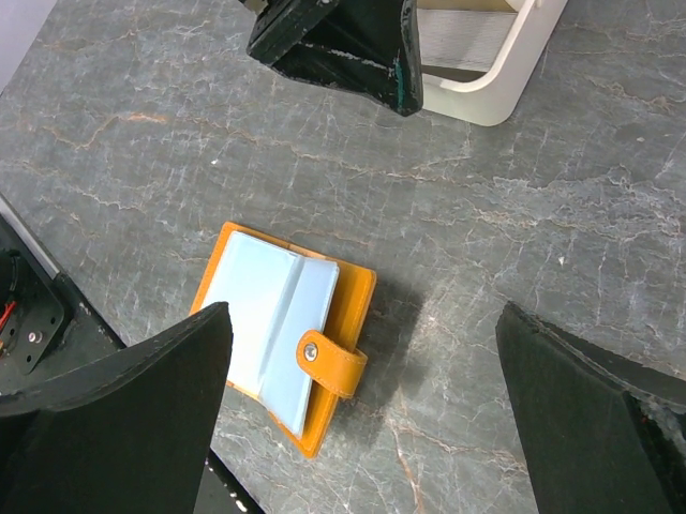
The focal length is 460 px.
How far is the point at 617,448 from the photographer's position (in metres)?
0.07

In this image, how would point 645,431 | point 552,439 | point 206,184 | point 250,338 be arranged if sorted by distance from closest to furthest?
point 645,431 < point 552,439 < point 250,338 < point 206,184

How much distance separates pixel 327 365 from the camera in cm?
23.0

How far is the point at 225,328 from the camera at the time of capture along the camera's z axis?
142 millimetres

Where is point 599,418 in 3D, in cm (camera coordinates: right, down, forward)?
(4.7, 2.9, 8.1)

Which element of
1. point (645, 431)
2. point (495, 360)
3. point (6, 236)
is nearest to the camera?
point (645, 431)

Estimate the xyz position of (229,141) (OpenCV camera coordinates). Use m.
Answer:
(-0.089, -0.092, 0.374)

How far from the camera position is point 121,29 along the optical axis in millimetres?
484

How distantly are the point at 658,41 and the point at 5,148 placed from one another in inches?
24.54

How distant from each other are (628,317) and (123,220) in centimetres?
38.8

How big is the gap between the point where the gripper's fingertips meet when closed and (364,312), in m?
0.09

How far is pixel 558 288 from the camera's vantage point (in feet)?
0.78

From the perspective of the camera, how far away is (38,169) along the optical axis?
496mm

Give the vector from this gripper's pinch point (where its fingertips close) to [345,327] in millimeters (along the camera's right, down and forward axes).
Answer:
(-5, 20, 96)

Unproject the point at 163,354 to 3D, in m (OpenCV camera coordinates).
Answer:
(-0.038, 0.021, 0.101)

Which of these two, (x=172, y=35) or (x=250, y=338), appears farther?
(x=172, y=35)

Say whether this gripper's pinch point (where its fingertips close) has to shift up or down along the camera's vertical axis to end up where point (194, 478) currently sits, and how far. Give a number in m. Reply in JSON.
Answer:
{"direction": "down", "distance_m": 0.039}

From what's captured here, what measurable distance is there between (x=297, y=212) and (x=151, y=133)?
18.6 centimetres

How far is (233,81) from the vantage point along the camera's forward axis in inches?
15.28

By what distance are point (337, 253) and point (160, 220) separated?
0.567 ft

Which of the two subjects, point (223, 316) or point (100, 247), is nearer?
point (223, 316)

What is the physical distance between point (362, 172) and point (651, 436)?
259 millimetres

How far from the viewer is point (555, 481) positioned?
3.97 inches

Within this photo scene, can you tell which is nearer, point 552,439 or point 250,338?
point 552,439

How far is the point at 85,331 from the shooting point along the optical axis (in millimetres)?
401

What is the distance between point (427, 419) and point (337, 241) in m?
0.12

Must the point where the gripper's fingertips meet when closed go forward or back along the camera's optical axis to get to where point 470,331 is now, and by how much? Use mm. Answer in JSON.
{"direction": "forward", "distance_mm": 104}
